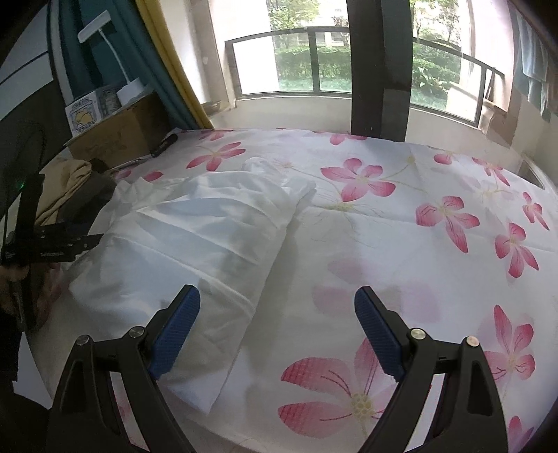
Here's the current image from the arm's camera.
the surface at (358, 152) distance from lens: 0.308 m
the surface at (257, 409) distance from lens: 0.107 m
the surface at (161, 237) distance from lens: 0.149 m
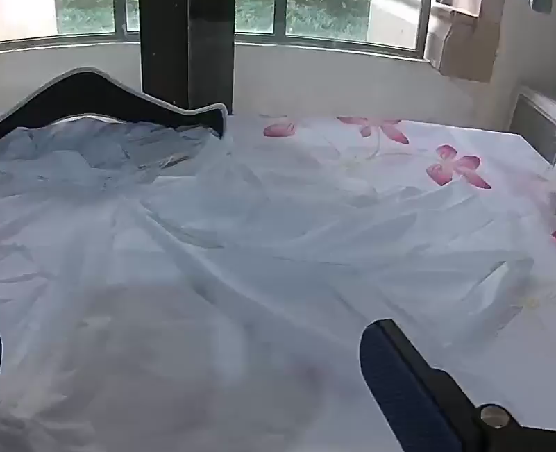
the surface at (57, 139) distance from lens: 0.419 m
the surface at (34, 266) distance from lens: 0.295 m
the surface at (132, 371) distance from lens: 0.238 m
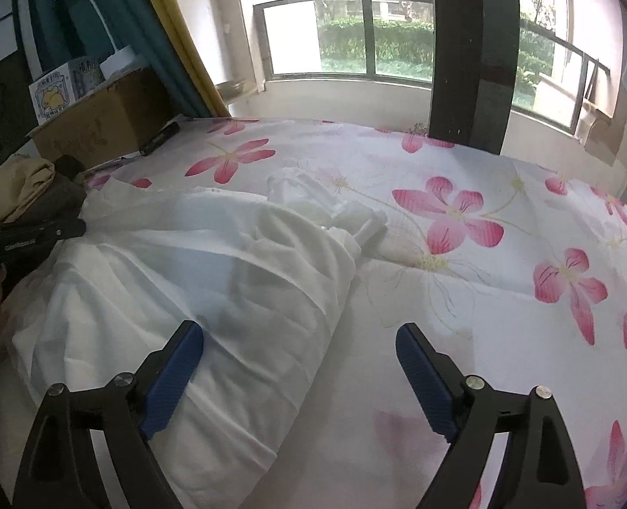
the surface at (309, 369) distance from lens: 0.109 m
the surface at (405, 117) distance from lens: 1.430 m
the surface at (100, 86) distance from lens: 0.244 m
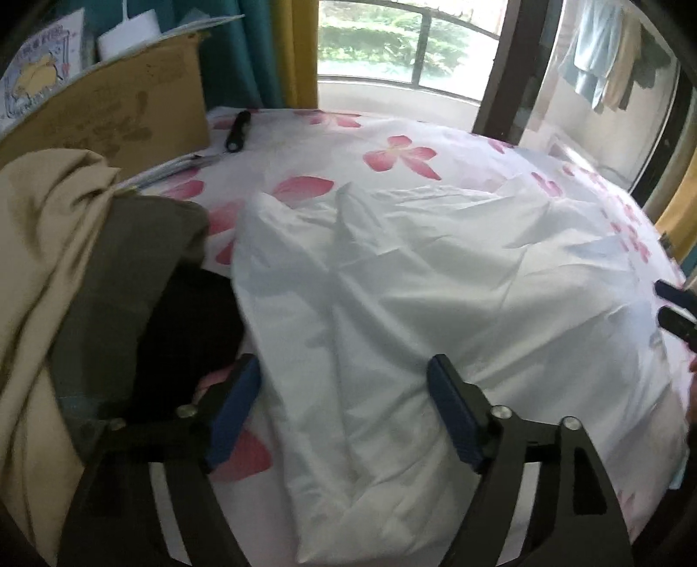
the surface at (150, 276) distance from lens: 0.097 m
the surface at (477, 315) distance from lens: 0.113 m
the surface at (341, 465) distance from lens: 0.092 m
